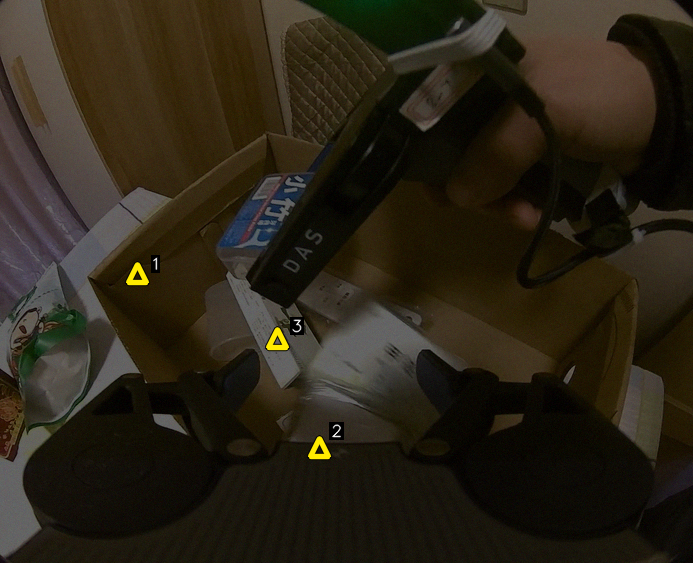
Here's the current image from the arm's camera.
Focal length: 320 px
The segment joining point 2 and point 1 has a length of 0.226 meters.
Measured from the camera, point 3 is 0.231 meters away.
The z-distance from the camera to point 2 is 0.060 meters.
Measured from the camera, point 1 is 0.220 meters away.
